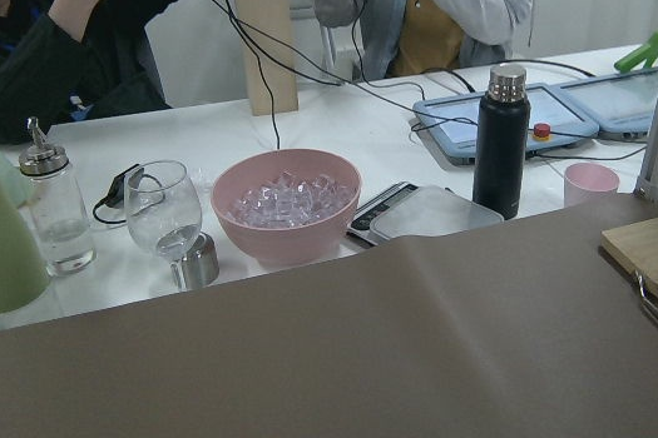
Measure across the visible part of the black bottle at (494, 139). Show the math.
Real span ≈ 6.7 cm
Edge pixels: (476, 138), (525, 142)
Apparent span = √((525 - 476)² + (142 - 138)²) = 49 px
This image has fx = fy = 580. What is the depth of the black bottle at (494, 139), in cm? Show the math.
Depth = focal length × real span / apparent span = 580 × 6.7 / 49 = 79.3 cm
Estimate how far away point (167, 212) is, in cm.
60.5
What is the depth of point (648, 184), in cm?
71.4
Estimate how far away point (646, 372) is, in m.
0.502
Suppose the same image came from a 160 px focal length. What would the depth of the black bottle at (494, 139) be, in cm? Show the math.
Depth = focal length × real span / apparent span = 160 × 6.7 / 49 = 21.9 cm
